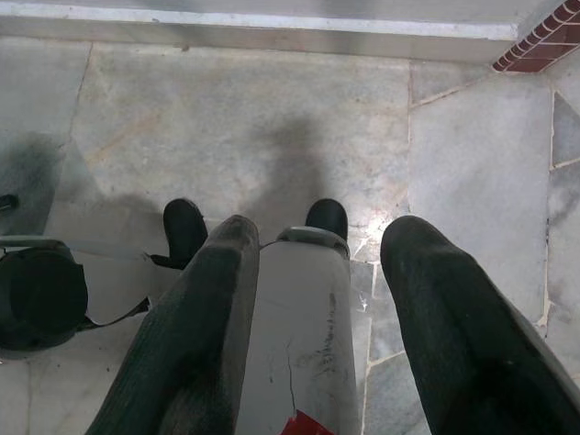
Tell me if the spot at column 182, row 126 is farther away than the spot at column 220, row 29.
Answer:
Yes
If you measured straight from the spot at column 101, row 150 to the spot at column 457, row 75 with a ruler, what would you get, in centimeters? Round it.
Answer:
~63 cm
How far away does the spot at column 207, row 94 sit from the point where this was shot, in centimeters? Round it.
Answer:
~64 cm
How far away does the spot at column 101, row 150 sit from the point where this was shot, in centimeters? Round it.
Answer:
~67 cm
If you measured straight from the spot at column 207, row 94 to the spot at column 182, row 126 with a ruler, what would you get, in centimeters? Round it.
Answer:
~7 cm
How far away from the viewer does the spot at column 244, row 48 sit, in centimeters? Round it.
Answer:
~62 cm
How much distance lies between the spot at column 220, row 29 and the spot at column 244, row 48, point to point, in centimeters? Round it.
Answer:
~6 cm
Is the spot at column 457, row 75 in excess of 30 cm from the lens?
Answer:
Yes
